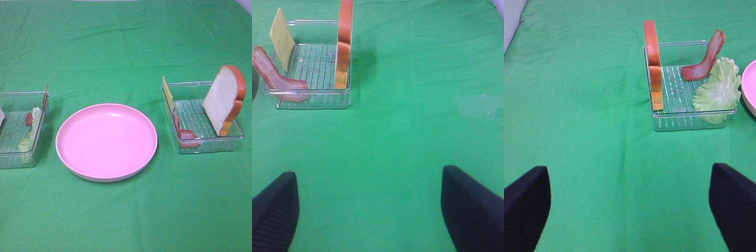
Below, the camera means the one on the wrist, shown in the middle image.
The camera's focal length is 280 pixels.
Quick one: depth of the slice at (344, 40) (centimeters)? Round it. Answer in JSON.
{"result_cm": 40}
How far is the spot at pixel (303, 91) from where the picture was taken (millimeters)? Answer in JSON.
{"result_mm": 441}
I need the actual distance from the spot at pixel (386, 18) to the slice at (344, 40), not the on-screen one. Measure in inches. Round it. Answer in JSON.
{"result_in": 10}
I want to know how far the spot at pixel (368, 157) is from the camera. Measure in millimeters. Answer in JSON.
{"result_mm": 410}
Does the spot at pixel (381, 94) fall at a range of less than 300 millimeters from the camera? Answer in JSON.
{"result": false}
